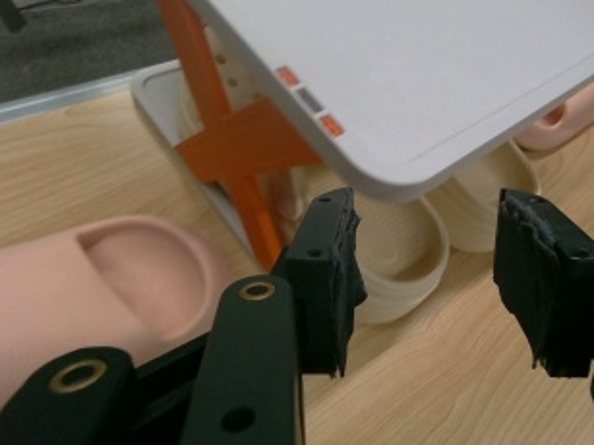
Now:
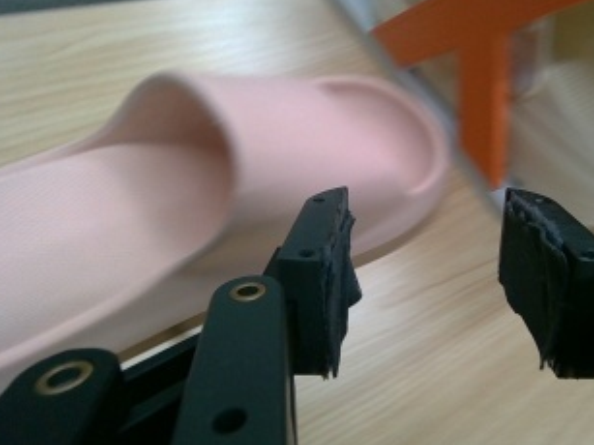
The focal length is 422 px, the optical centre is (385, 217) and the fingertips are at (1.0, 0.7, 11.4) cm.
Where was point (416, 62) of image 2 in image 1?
[210, 181]
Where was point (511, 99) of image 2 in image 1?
[285, 219]
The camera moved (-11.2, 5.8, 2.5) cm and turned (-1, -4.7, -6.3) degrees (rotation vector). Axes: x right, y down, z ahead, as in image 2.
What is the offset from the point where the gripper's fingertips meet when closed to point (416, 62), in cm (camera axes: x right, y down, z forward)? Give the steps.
In image 1: (210, 181)
Lens distortion: small
Corrected for the turn = (210, 181) rotated by (1, 4.7, 6.3) degrees = (254, 158)
Disparity in x = 254 − 416 = -162 px
Pixels from centre = 254 − 385 = -131 px
Depth = (focal length × move right − pixels from centre × move ahead) ÷ disparity = (422 × (-11.2) − (-131) × 2.5) ÷ (-162) = (-4726.4 − (-327.5)) ÷ (-162) = -4398.9 ÷ (-162) = 27.2 cm
Right of the camera = (x − centre x) × depth ÷ focal length = (416 − 385) × 27.2 ÷ 422 = 2.0 cm
Down from the camera = (y − centre y) × depth ÷ focal length = (62 − 217) × 27.2 ÷ 422 = -10.0 cm
Offset = (right, down, depth) − fingertips = (2.0, -10.0, 27.2) − (1.0, 0.7, 11.4) = (1.0, -10.7, 15.8) cm
Between the fingers? no
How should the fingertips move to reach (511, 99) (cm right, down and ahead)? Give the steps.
In image 1: (285, 219)
Lens distortion: small
Corrected for the turn = (285, 219) rotated by (1, 4.7, 6.3) degrees = (322, 203)
Disparity in x = 322 − 511 = -189 px
Pixels from centre = 322 − 385 = -63 px
Depth = (focal length × move right − pixels from centre × move ahead) ÷ disparity = (422 × (-11.2) − (-63) × 2.5) ÷ (-189) = (-4726.4 − (-157.5)) ÷ (-189) = -4568.9 ÷ (-189) = 24.2 cm
Right of the camera = (x − centre x) × depth ÷ focal length = (511 − 385) × 24.2 ÷ 422 = 7.2 cm
Down from the camera = (y − centre y) × depth ÷ focal length = (99 − 217) × 24.2 ÷ 422 = -6.8 cm
Offset = (right, down, depth) − fingertips = (7.2, -6.8, 24.2) − (1.0, 0.7, 11.4) = (6.2, -7.5, 12.8) cm
Between the fingers? no
